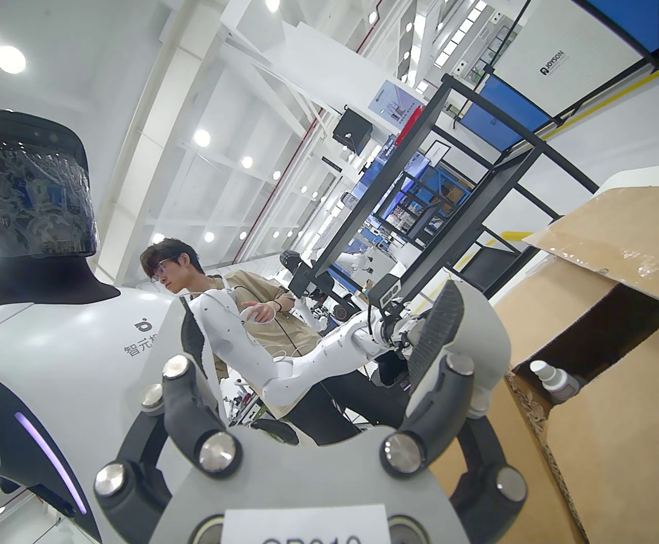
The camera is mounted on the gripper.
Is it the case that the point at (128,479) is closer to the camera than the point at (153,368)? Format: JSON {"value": true}
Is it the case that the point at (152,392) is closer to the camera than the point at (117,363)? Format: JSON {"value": true}
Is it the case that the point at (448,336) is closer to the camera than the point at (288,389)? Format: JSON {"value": true}
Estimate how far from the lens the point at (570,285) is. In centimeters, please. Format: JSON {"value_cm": 25.9}
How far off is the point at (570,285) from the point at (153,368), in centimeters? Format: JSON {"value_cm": 37.0}
